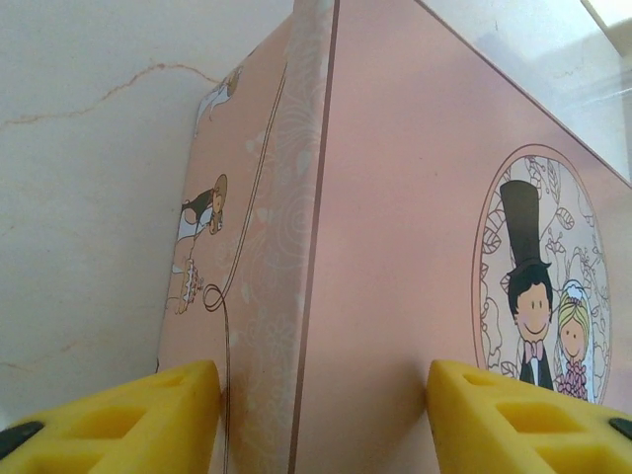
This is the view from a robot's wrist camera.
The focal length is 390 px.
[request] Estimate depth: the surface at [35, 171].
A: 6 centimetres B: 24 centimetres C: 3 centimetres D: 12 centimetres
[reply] D: 12 centimetres
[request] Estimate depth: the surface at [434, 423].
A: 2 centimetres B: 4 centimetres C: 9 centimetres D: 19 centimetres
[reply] C: 9 centimetres
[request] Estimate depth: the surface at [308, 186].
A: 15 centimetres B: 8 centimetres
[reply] B: 8 centimetres
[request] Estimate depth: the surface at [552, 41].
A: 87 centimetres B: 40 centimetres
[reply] B: 40 centimetres
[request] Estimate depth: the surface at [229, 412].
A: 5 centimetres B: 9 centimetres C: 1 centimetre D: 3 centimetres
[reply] B: 9 centimetres
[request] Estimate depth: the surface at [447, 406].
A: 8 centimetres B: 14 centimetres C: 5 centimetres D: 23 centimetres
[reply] A: 8 centimetres
